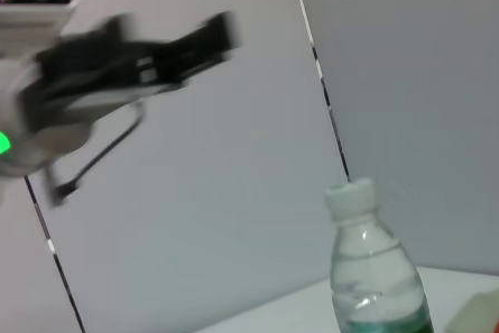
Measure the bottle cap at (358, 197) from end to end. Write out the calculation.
Physical size ≈ 3.1 cm
Opposite edges: (329, 207), (376, 192)
Size in pixels = √((376 − 329)² + (207 − 192)²) = 49 px
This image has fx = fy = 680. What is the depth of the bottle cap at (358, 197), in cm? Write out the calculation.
Distance from the camera = focal length × physical size ÷ size in pixels = 680 × 3.1 ÷ 49 = 43.0 cm
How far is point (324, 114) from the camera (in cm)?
95.9
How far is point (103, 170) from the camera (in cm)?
83.6
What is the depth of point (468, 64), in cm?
70.4
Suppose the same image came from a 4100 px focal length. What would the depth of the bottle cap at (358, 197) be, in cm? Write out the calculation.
Distance from the camera = focal length × physical size ÷ size in pixels = 4100 × 3.1 ÷ 49 = 259.4 cm
